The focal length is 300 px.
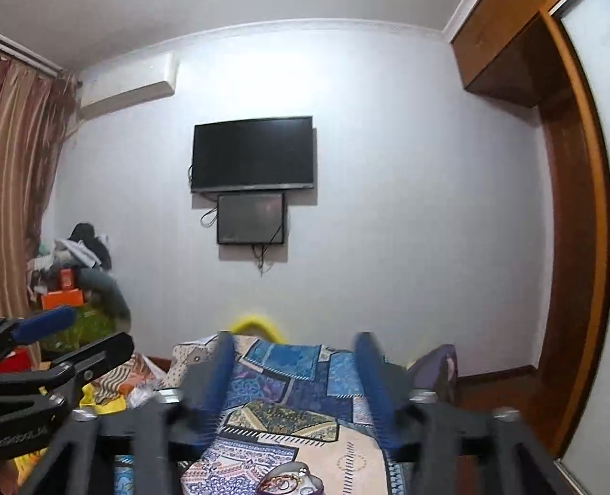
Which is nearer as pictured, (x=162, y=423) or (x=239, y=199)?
(x=162, y=423)

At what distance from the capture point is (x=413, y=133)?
1654 millimetres

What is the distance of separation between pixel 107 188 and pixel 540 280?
3.19 meters

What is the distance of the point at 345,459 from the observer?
1.403ft

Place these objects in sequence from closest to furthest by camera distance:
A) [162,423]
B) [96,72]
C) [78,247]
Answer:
[162,423] → [78,247] → [96,72]

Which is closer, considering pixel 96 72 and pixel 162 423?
pixel 162 423

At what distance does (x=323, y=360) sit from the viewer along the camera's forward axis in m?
1.01

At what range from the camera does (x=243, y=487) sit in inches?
14.05

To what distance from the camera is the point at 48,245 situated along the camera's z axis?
1.64m

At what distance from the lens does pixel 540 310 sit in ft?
5.36

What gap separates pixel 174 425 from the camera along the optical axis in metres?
0.06

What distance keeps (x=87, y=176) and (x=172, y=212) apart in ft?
2.86

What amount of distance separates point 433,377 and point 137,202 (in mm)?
2116

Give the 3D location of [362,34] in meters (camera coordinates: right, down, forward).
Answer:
(0.419, -1.501, 1.655)

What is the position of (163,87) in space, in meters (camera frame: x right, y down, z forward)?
(-0.952, -1.122, 1.651)

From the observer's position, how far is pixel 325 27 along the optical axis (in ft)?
5.46

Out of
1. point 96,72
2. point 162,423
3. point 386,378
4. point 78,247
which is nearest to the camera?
point 162,423

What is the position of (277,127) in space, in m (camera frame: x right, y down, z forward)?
(-0.153, -0.697, 1.615)

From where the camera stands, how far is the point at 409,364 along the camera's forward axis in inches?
65.54

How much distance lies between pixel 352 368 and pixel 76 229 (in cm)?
205.2

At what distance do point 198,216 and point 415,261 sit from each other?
4.358ft

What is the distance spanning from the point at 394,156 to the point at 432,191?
0.31 meters

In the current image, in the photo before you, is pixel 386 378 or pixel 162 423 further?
pixel 386 378
